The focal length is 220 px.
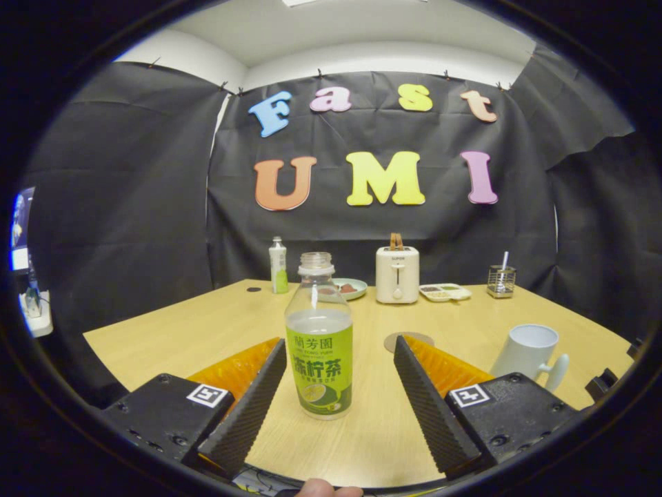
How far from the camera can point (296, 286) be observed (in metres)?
0.850

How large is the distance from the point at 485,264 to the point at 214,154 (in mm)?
1530

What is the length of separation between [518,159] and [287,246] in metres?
1.277

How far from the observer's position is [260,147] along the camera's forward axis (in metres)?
1.036

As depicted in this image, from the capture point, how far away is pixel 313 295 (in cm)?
16.6

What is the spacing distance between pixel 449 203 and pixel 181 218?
1.228m

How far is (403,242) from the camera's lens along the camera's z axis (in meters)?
0.884

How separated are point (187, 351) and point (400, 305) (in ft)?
1.741

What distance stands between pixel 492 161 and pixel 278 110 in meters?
1.176

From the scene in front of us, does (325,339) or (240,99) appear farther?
(240,99)

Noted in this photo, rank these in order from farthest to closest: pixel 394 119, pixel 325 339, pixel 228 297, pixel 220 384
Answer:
pixel 394 119 > pixel 228 297 > pixel 325 339 > pixel 220 384

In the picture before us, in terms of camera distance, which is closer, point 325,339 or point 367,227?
point 325,339

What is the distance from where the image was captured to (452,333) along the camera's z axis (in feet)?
1.175

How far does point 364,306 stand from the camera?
0.590 metres

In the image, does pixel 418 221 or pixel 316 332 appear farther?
pixel 418 221

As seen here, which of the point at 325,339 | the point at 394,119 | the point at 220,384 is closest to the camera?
the point at 220,384

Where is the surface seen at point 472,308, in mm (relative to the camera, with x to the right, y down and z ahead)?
(361, 178, 468)

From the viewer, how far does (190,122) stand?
83.8cm

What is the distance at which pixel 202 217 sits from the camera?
3.289 ft

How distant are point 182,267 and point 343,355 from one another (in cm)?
102.0

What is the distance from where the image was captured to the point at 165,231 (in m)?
0.804

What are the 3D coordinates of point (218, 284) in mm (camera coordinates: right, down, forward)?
(-594, 213, 1044)

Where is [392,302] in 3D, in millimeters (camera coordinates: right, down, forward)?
(165, 170, 575)
